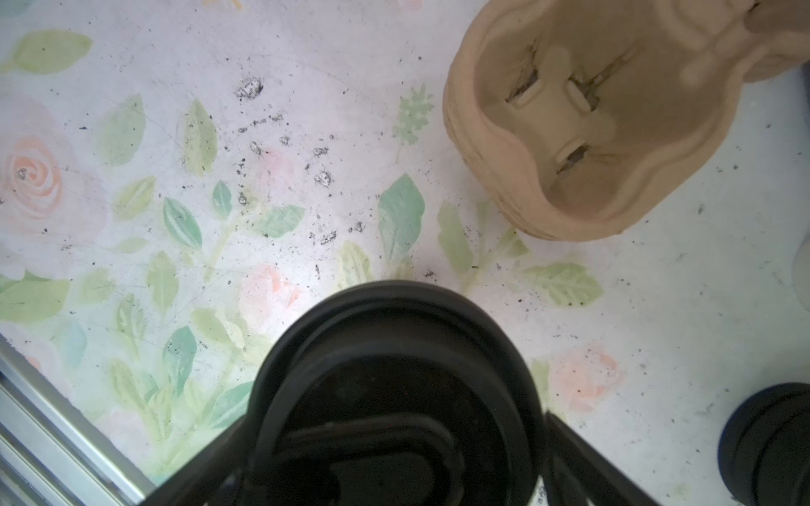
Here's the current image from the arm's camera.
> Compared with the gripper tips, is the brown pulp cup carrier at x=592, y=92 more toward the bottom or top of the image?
top
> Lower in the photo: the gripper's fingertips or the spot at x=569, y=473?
the spot at x=569, y=473
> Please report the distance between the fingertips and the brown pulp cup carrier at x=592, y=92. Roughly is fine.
~18 cm
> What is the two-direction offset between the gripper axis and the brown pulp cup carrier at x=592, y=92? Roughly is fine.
right 11 cm, then up 10 cm
